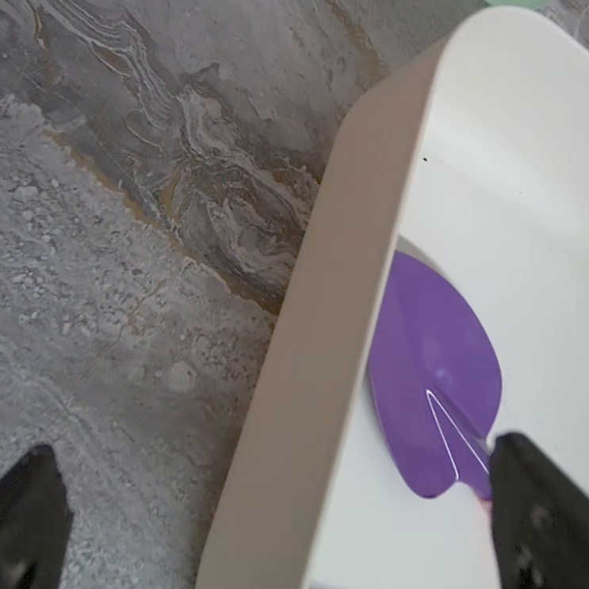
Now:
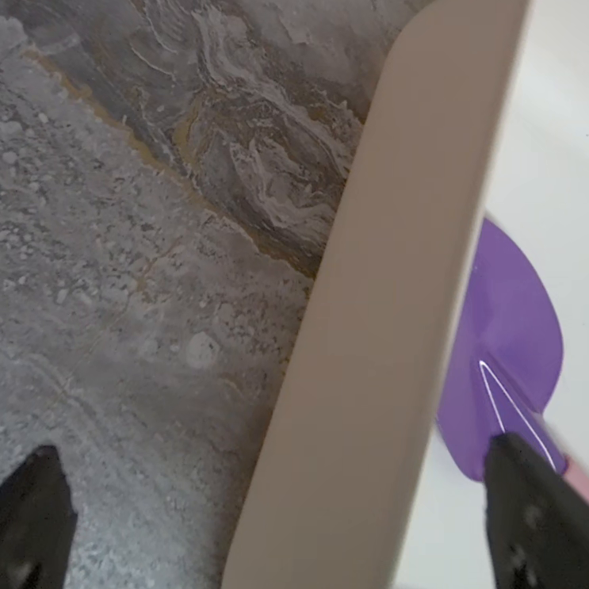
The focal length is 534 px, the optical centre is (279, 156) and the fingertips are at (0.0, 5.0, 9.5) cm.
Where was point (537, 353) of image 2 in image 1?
[477, 385]
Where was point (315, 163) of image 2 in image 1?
[279, 218]
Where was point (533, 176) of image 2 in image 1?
[469, 228]
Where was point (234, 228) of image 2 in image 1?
[209, 273]
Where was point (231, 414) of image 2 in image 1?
[206, 433]
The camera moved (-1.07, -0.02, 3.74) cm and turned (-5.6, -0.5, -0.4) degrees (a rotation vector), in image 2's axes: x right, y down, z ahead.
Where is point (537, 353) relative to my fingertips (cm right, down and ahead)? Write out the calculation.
In image 1: (477, 385)
Lens distortion: small
Corrected for the turn = (477, 385) rotated by (5.6, 0.5, 0.4) degrees = (474, 327)
Disparity in x = 474 − 537 = -63 px
Pixels from centre = 474 − 279 = 195 px
Depth = (focal length × move right − pixels from centre × move ahead) ÷ disparity = (534 × (-1.07) − 195 × 3.74) ÷ (-63) = (-571.38 − 729.3) ÷ (-63) = -1300.68 ÷ (-63) = 20.6 cm
Right of the camera ≈ 10.0 cm
Down from the camera ≈ 7.1 cm
Offset = (right, down, depth) − fingertips = (10.0, 7.1, 20.6) − (0.0, 5.0, 9.5) = (10.0, 2.1, 11.1) cm
Between the fingers? no
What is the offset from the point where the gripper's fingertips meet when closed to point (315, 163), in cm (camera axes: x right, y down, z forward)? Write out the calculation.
In image 1: (279, 218)
Lens distortion: small
Corrected for the turn = (279, 218) rotated by (5.6, 0.5, 0.4) degrees = (283, 166)
Disparity in x = 283 − 315 = -32 px
Pixels from centre = 283 − 279 = 4 px
Depth = (focal length × move right − pixels from centre × move ahead) ÷ disparity = (534 × (-1.07) − 4 × 3.74) ÷ (-32) = (-571.38 − 14.96) ÷ (-32) = -586.34 ÷ (-32) = 18.3 cm
Right of the camera = (x − centre x) × depth ÷ focal length = (315 − 279) × 18.3 ÷ 534 = 1.2 cm
Down from the camera = (y − centre y) × depth ÷ focal length = (163 − 156) × 18.3 ÷ 534 = 0.2 cm
Offset = (right, down, depth) − fingertips = (1.2, 0.2, 18.3) − (0.0, 5.0, 9.5) = (1.2, -4.8, 8.8) cm
Between the fingers? no
